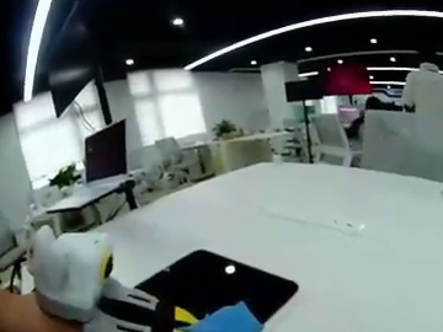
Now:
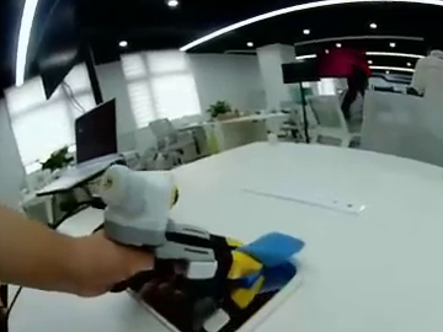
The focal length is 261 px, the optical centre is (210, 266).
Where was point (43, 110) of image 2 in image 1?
[52, 126]
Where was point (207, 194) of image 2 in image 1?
[213, 216]
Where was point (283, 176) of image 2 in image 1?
[286, 197]
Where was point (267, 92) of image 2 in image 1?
[271, 111]
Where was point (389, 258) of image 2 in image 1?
[385, 276]
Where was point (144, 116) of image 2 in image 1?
[150, 134]
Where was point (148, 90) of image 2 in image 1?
[154, 108]
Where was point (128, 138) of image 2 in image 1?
[136, 156]
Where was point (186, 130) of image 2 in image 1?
[192, 149]
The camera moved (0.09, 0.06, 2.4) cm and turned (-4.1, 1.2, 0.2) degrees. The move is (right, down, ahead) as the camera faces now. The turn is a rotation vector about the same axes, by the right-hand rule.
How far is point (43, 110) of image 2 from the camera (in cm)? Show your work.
Same point in image 1: (52, 126)
Lens distortion: too large to triangulate
Depth by eye ≈ 305.4 cm
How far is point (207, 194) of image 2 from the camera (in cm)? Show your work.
Same point in image 1: (213, 216)
Lens distortion: small
Corrected for the turn = (213, 216) rotated by (4.1, -1.2, -0.2) degrees = (207, 196)
Shift in y = 196 − 194 = 2 px, too small to triangulate
Depth by eye ≈ 61.8 cm
